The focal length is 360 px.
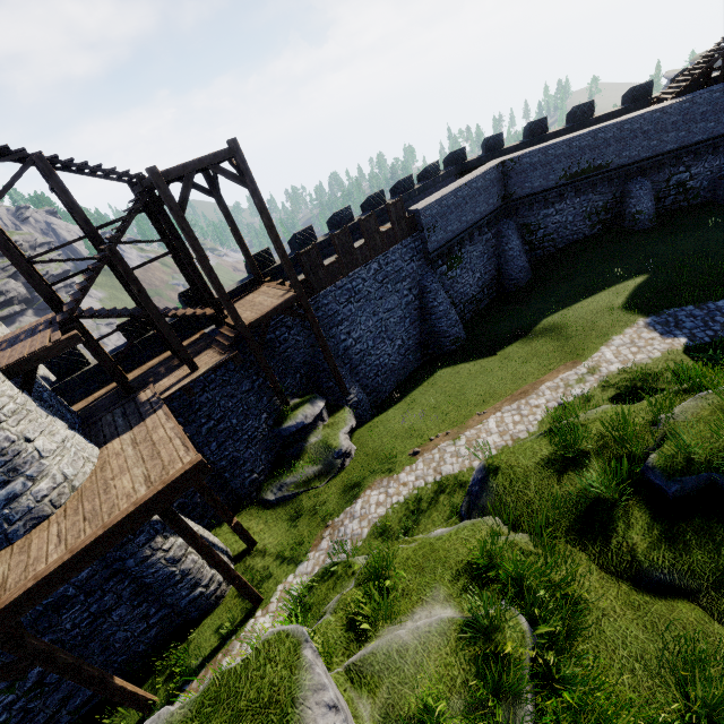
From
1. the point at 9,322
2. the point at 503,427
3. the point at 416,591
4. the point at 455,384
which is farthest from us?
the point at 9,322

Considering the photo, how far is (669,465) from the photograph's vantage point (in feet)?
19.4

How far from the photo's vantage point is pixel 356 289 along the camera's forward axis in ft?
63.0

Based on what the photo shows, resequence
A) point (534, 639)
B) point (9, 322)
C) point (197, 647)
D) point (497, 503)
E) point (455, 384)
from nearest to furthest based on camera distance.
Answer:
1. point (534, 639)
2. point (497, 503)
3. point (197, 647)
4. point (455, 384)
5. point (9, 322)

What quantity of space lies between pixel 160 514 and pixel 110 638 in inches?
216

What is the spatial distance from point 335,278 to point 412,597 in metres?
14.8

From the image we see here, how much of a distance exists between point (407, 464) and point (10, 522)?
469 inches

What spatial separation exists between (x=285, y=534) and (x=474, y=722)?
11.4 metres

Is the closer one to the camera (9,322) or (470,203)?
(470,203)

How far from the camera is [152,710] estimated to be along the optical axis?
34.1 ft

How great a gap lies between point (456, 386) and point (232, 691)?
17460 mm

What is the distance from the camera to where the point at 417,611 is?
566 cm

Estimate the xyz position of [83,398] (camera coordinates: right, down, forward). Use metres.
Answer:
(-12.11, 1.60, 15.73)

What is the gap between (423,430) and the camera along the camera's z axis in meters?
16.8

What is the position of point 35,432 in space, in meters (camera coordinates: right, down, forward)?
(-8.70, 1.88, 9.65)

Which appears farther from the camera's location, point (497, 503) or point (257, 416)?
point (257, 416)

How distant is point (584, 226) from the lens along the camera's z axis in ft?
84.2

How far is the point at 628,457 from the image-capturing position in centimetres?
684

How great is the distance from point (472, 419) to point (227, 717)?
546 inches

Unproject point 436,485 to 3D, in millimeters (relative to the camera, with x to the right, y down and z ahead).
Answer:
(2677, 4475, 13078)

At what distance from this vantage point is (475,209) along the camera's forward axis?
2289 centimetres

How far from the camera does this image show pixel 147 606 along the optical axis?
11328 millimetres
